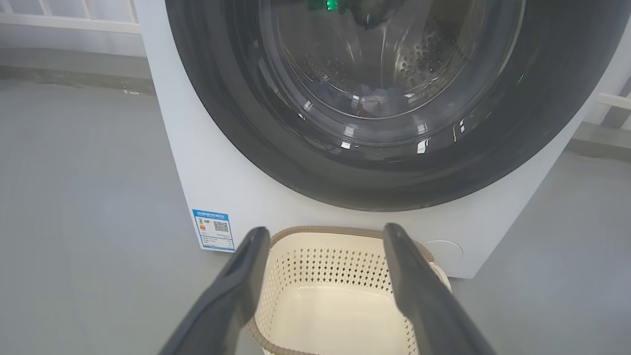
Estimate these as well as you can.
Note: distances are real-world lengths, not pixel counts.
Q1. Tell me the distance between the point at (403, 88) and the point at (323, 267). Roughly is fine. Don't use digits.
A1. Three hundred fifty-eight millimetres.

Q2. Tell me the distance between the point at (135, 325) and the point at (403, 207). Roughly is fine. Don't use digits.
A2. Four hundred eighty millimetres.

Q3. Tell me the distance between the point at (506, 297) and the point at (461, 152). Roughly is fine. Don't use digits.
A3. Three hundred ninety-one millimetres.

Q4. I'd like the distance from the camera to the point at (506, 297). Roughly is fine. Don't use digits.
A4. Five hundred fifty-six millimetres.

